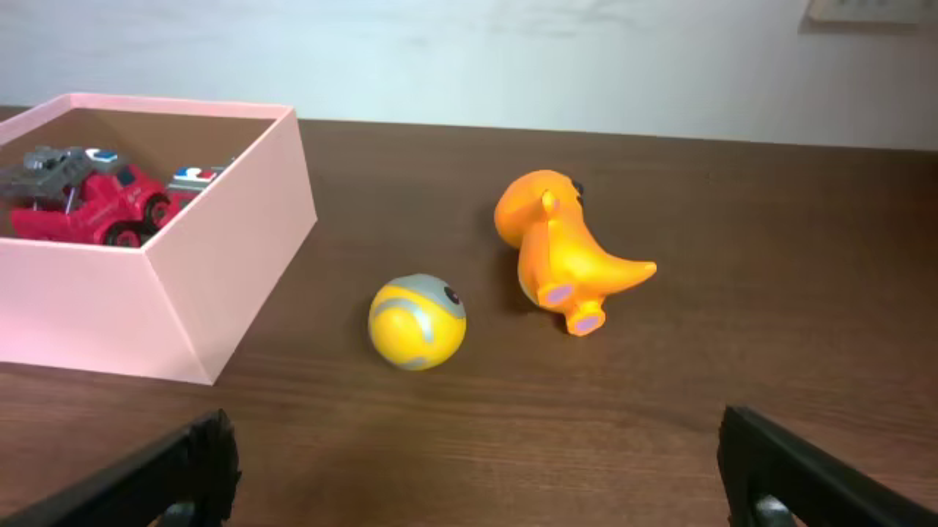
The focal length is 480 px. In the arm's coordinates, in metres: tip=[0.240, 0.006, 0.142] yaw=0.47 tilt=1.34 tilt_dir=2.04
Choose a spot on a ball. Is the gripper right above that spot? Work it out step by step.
Ball: at (418, 322)
Spot straight below the gripper: below the image
Offset right in the image ≈ -0.025 m
Offset up in the image ≈ 0.143 m
Image right, in the arm's axes = (cos(yaw), sin(yaw)) = (cos(0.47), sin(0.47)) = (0.892, 0.453)
Image up, in the arm's axes = (-sin(yaw), cos(yaw)) = (-0.453, 0.892)
Move = offset right × image right + offset up × image up = -0.025 × (0.892, 0.453) + 0.143 × (-0.453, 0.892) = (-0.087, 0.116) m
New position = tip + move = (0.240, 0.006) + (-0.087, 0.116) = (0.153, 0.122) m
Distance to move = √((-0.087)² + 0.116²) = 0.145 m
Lined up (within 0.02 m)? 0.145 ≥ 0.02, so no
